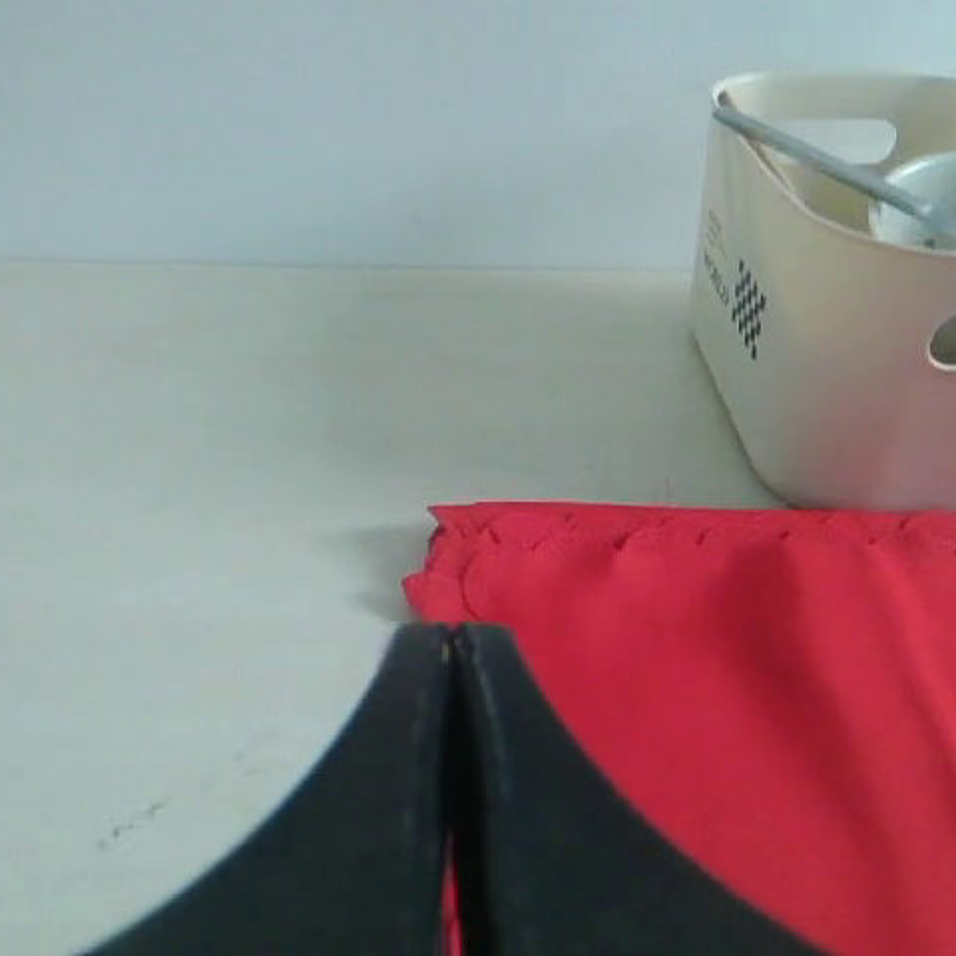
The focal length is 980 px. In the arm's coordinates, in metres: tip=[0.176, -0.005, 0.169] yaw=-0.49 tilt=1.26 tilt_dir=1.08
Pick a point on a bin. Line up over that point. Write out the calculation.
Bin: pixel (855, 381)
Going straight down, the gripper lands: below the image
Error right in the image ~ 0.166 m
Error up in the image ~ 0.261 m
Image right, in the arm's axes = (cos(yaw), sin(yaw)) = (cos(-0.49), sin(-0.49)) = (0.882, -0.471)
Image up, in the arm's axes = (-sin(yaw), cos(yaw)) = (0.471, 0.882)
Move = error right * image right + error up * image up = 0.166 * (0.882, -0.471) + 0.261 * (0.471, 0.882) = (0.269, 0.152) m
Goal = tip + move = (0.176, -0.005) + (0.269, 0.152) = (0.445, 0.147) m
Length of the move = sqrt(0.269**2 + 0.152**2) = 0.309 m
Lined up before moving (within 0.02 m)? 0.309 >= 0.02, so no
